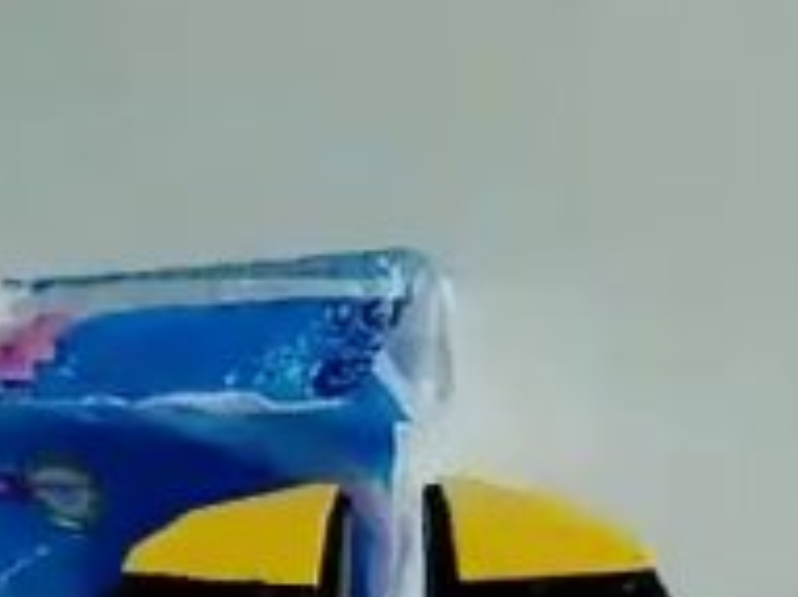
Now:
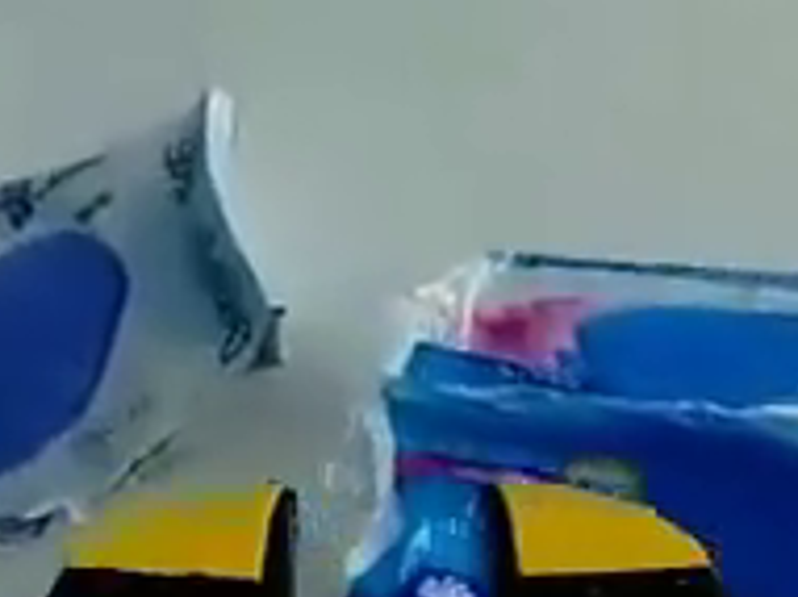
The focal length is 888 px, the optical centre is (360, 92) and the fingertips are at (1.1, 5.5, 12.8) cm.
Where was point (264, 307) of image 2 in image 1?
out of view
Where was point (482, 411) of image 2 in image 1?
out of view
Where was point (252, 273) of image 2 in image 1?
out of view
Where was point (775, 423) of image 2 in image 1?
[173, 412]
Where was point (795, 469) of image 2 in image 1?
[205, 455]
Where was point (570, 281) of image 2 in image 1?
[70, 297]
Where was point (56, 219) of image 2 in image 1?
out of view
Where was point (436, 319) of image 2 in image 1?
out of view
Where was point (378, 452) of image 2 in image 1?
out of view
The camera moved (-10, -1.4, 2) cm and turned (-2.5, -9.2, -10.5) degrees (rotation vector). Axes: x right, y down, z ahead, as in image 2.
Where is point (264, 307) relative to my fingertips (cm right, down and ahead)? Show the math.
In image 1: out of view, so can't triangulate
Depth by eye: about 20.4 cm
Right of the camera: about -2.3 cm
Down from the camera: about 5.1 cm
Offset = (right, down, depth) - fingertips = (-2.3, 5.1, 20.4) - (1.1, 5.5, 12.8) = (-3.4, -0.4, 7.6) cm
Is that point where the fingertips would close? no
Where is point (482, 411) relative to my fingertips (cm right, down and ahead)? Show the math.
In image 1: out of view, so can't triangulate
Depth by eye: about 16.7 cm
Right of the camera: about 2.4 cm
Down from the camera: about 6.3 cm
Offset = (right, down, depth) - fingertips = (2.4, 6.3, 16.7) - (1.1, 5.5, 12.8) = (1.3, 0.8, 3.9) cm
Is that point where the fingertips would close? no
